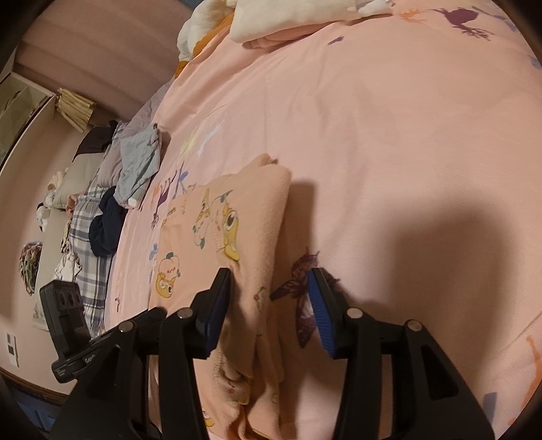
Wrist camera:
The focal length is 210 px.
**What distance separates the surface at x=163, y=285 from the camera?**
approximately 7 inches

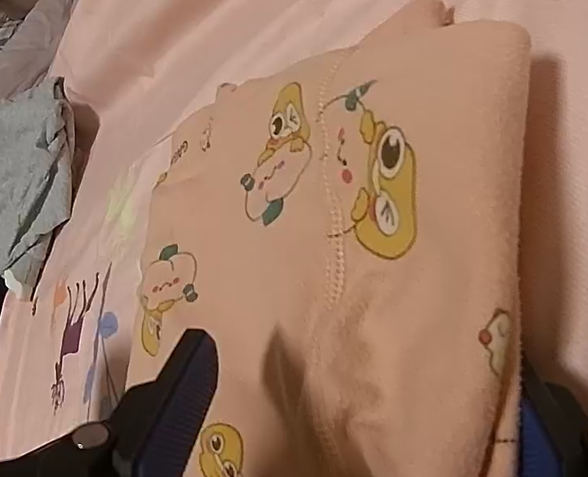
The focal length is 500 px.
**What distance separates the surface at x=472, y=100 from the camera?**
approximately 4 inches

